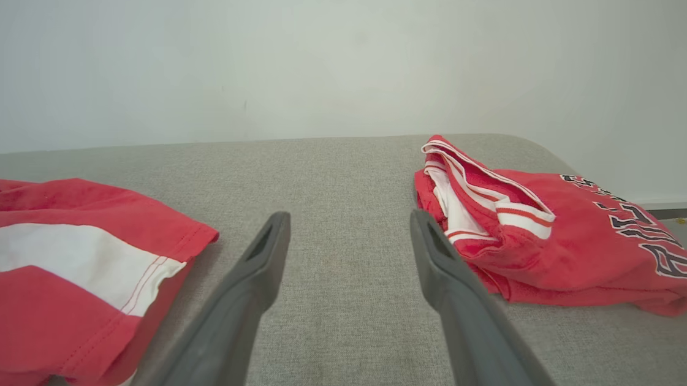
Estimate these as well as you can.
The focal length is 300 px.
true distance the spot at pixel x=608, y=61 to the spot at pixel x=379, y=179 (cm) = 58.1
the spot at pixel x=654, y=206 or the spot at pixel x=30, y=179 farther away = spot at pixel x=654, y=206
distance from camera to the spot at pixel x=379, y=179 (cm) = 33.0
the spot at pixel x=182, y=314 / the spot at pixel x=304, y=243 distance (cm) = 9.9
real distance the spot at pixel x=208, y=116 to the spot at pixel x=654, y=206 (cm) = 110.3
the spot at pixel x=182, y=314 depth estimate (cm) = 20.1
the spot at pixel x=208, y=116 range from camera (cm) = 62.5
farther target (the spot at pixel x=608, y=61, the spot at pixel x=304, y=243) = spot at pixel x=608, y=61
